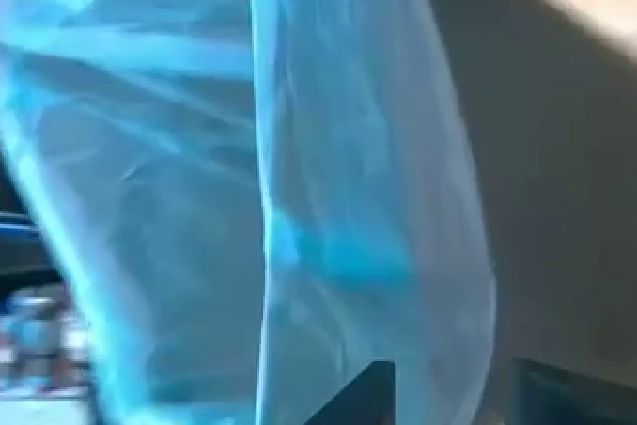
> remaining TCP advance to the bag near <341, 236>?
Something like 0.035 metres.
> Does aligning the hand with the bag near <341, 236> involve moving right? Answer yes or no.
no
